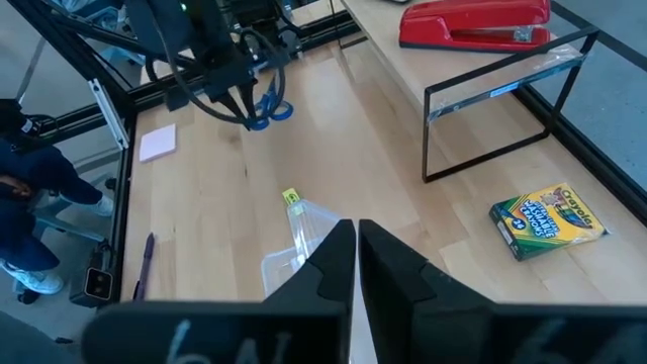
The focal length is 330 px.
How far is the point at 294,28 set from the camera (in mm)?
745

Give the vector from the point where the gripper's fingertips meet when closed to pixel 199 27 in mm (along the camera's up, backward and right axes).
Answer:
(200, -276, -151)

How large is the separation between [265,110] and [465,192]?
330 millimetres

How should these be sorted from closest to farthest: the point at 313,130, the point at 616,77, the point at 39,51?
the point at 313,130 → the point at 616,77 → the point at 39,51

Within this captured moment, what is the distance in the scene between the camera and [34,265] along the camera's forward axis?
1.363 metres

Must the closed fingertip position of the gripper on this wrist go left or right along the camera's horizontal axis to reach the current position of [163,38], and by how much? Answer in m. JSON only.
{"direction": "left", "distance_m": 0.179}

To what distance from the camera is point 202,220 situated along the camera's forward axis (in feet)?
1.812

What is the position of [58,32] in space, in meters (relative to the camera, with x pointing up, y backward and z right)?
(0.269, -0.588, -0.472)

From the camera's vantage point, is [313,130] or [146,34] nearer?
[146,34]

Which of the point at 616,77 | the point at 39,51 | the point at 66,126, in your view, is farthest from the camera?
the point at 39,51

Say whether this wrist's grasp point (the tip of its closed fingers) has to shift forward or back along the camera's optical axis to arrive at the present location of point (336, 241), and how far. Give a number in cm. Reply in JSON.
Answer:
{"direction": "back", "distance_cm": 2.4}

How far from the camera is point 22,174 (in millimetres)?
1297

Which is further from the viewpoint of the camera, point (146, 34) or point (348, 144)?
point (348, 144)

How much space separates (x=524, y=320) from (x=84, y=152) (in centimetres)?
253.2

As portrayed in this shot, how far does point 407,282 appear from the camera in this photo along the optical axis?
0.208 ft

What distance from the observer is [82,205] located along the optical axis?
5.820 ft

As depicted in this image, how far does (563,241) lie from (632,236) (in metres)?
0.093

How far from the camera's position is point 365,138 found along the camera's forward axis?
1.893ft

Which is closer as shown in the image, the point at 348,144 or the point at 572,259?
the point at 572,259

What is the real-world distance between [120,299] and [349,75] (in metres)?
0.573

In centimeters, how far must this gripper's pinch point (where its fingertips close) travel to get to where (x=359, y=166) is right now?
44.2

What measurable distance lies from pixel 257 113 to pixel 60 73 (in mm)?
2902

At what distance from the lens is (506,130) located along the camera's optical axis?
520 mm

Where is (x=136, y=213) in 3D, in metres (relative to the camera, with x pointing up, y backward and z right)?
(-0.059, -0.592, -0.329)

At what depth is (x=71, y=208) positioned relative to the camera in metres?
1.782

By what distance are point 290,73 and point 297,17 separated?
20.7cm

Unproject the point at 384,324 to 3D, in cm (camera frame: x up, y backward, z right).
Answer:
(-3.2, -7.3, 1.5)
